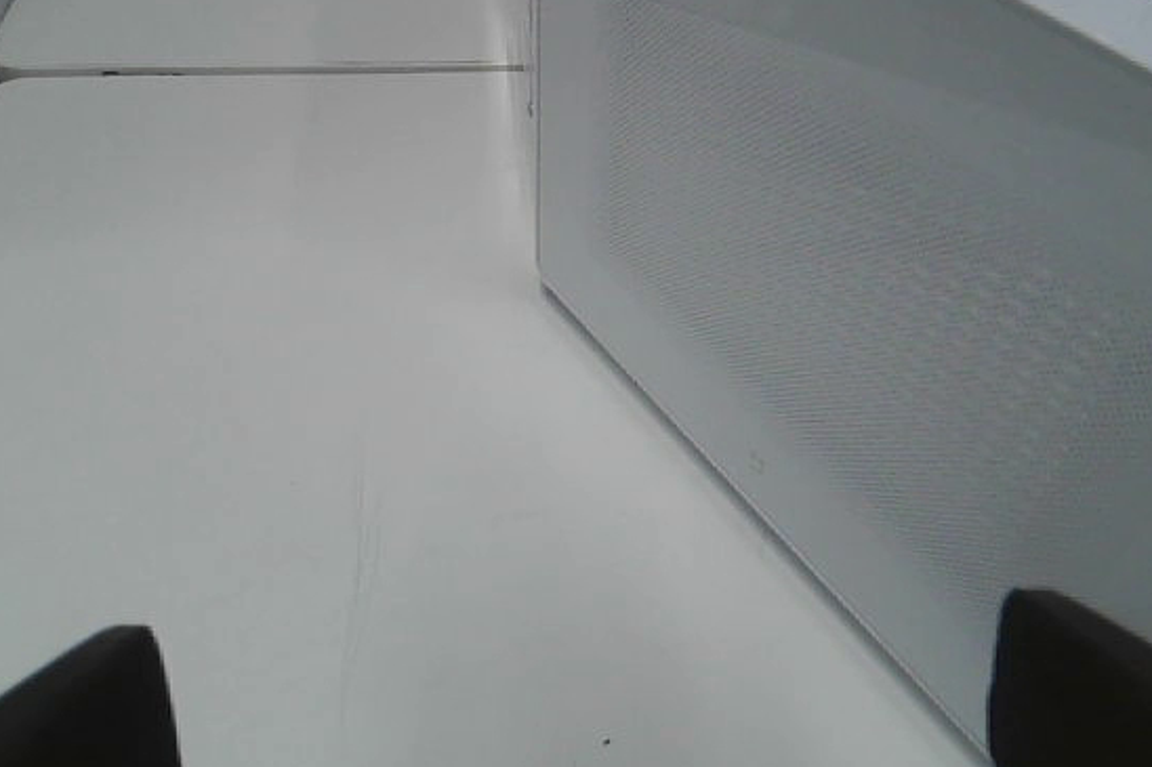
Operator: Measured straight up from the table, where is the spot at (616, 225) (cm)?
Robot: 8.1 cm
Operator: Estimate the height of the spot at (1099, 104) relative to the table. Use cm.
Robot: 23.3 cm
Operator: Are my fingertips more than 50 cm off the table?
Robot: No
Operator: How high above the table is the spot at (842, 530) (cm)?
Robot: 3.9 cm
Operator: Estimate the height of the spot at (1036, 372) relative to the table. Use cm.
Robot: 15.9 cm
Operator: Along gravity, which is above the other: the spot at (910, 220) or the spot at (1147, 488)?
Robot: The spot at (910, 220)
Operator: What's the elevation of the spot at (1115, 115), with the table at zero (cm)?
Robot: 23.2 cm
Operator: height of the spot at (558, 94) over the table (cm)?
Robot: 12.0 cm
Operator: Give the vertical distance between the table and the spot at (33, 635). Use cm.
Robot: 0.0 cm
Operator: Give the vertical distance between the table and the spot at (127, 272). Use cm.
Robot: 0.0 cm
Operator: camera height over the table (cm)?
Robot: 35.7 cm
